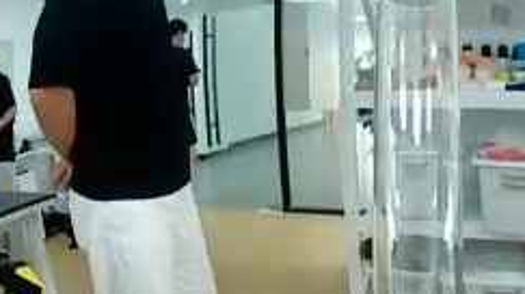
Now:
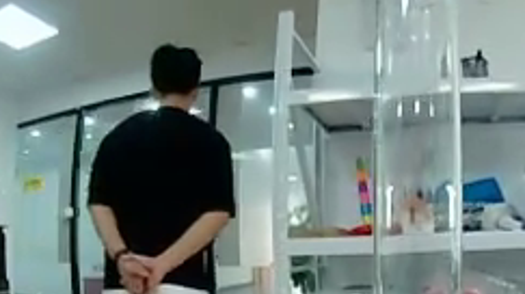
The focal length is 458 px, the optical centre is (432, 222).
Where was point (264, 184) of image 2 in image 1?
[332, 29]
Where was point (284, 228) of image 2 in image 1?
[351, 79]
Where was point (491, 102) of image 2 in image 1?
out of view
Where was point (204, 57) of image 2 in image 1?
out of view
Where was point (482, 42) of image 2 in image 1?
out of view
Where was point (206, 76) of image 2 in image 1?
out of view
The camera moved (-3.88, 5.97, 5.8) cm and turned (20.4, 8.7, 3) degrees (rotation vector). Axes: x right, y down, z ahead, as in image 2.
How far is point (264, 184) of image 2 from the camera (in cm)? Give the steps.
Same point in image 1: (332, 29)
Lens distortion: too large to triangulate
Estimated depth ≈ 320.6 cm
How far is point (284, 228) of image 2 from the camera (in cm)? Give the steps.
Same point in image 1: (351, 79)
Lens distortion: too large to triangulate
Estimated depth ≈ 134.5 cm
